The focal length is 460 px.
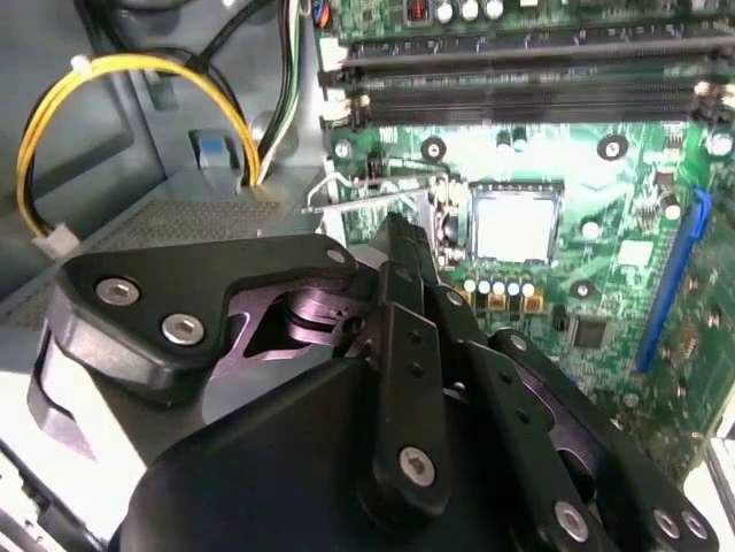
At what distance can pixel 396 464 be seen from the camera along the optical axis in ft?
0.204

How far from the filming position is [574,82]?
177 mm

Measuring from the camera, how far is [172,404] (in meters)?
0.070

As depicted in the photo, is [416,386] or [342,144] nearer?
[416,386]

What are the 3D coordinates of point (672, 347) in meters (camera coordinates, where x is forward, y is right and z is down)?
(0.209, 0.142, 0.034)

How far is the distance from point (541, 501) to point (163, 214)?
20.0cm

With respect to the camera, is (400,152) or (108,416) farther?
(400,152)

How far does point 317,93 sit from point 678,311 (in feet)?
0.640

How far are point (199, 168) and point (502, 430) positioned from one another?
23.0cm

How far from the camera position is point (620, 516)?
0.268ft

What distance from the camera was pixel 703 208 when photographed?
182 mm

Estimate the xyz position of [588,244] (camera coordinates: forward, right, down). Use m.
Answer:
(0.219, 0.107, -0.014)

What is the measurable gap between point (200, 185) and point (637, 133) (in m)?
0.206

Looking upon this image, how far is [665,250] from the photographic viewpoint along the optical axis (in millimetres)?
211

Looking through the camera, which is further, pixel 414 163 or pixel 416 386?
pixel 414 163

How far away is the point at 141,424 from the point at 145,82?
0.223 metres

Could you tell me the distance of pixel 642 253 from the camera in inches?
8.42

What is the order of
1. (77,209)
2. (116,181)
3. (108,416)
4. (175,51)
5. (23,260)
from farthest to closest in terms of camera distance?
(116,181)
(77,209)
(23,260)
(175,51)
(108,416)

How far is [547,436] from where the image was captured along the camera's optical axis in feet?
0.269

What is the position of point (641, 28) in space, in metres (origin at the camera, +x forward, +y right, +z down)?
(0.156, 0.096, -0.085)

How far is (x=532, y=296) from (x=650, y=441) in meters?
0.096

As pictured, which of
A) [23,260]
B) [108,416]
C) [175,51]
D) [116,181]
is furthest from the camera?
[116,181]

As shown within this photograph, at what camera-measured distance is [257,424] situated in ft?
0.216
